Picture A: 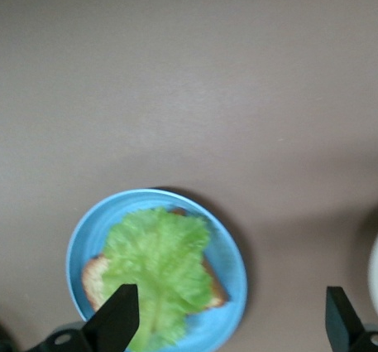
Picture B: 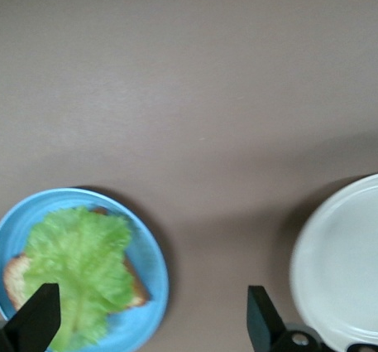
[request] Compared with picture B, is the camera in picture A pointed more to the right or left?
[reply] left
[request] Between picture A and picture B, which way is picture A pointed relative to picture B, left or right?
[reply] left
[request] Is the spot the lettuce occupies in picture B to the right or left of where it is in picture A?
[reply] left
